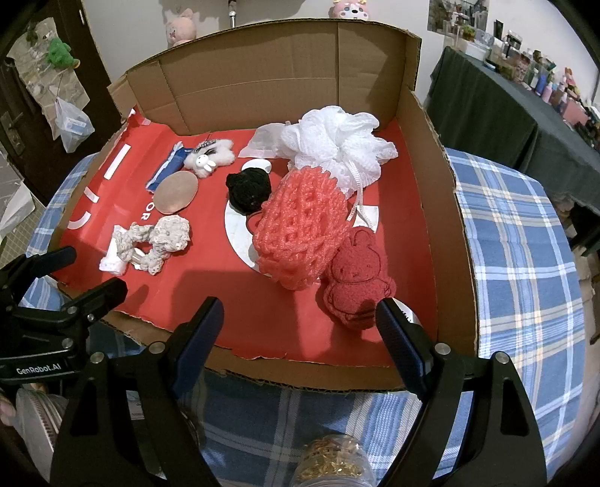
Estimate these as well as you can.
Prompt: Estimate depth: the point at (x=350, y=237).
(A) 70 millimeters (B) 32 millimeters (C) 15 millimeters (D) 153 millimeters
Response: D

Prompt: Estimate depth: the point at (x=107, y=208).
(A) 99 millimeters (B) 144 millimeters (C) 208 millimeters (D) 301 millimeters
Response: C

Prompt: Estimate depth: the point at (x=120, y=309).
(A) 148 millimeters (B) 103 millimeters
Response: A

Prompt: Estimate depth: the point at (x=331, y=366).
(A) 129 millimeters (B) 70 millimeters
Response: A

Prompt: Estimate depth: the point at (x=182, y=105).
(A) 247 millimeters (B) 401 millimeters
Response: A

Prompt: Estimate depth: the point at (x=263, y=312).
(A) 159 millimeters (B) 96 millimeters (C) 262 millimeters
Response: A

